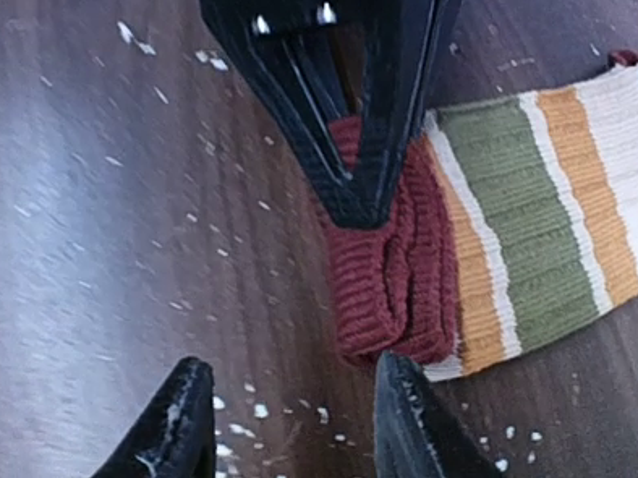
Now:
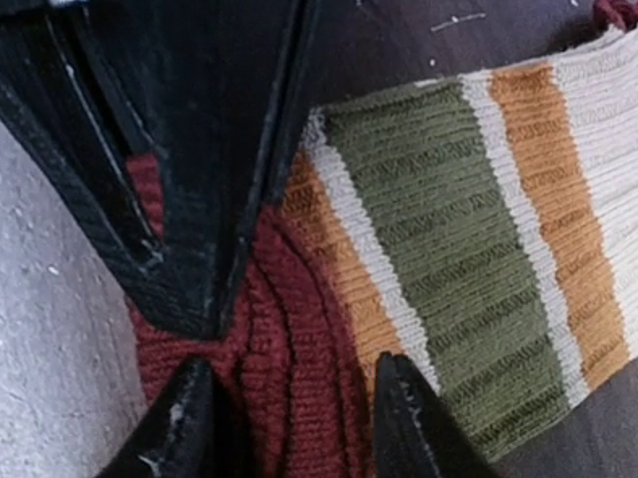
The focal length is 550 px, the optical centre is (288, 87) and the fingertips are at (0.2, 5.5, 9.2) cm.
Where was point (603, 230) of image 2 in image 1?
[616, 197]
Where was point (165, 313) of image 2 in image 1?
[349, 211]
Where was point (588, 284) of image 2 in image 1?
[607, 230]
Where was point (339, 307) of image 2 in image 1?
[450, 217]
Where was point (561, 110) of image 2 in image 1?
[583, 116]
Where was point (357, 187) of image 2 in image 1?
[456, 156]
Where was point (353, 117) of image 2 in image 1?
[453, 115]
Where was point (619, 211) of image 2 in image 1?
[628, 186]
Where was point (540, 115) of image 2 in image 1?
[569, 119]
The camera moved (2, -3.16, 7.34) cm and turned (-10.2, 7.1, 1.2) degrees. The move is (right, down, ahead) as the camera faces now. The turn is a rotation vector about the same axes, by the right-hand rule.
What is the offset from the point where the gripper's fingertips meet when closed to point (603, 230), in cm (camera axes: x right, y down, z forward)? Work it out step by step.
Match in image 1: (616, 197)
Lens distortion: noticeable, but triangulation still works here
With the camera's turn undone = (616, 197) rotated by (10.2, -7.1, -1.2) degrees = (526, 88)
Disparity in y = 88 - 230 = -142 px
Pixels from centre = 88 - 87 = 1 px
Depth = (focal length · move down - pixels from centre · move ahead) / disparity = (550 · (-3.16) - 1 · 7.34) / (-142) = (-1738 - 7.34) / (-142) = -1745.34 / (-142) = 12.3 cm
Right of the camera ≈ 8.2 cm
Down from the camera ≈ 3.7 cm
Offset = (right, down, depth) - fingertips = (8.2, 3.7, 12.3) - (0.2, 5.5, 9.2) = (8.0, -1.8, 3.1) cm
Would closing now pinch that exact spot? no
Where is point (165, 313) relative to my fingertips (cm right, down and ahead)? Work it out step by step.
Match in image 1: (349, 211)
Lens distortion: noticeable, but triangulation still works here
With the camera's turn undone = (349, 211) rotated by (10.2, -7.1, -1.2) degrees = (281, 110)
Disparity in y = 110 - 313 = -203 px
Pixels from centre = 110 - 87 = 23 px
Depth = (focal length · move down - pixels from centre · move ahead) / disparity = (550 · (-3.16) - 23 · 7.34) / (-203) = (-1738 - 168.82) / (-203) = -1906.82 / (-203) = 9.4 cm
Right of the camera ≈ -2.3 cm
Down from the camera ≈ 4.2 cm
Offset = (right, down, depth) - fingertips = (-2.3, 4.2, 9.4) - (0.2, 5.5, 9.2) = (-2.5, -1.3, 0.2) cm
Would closing now pinch that exact spot? maybe
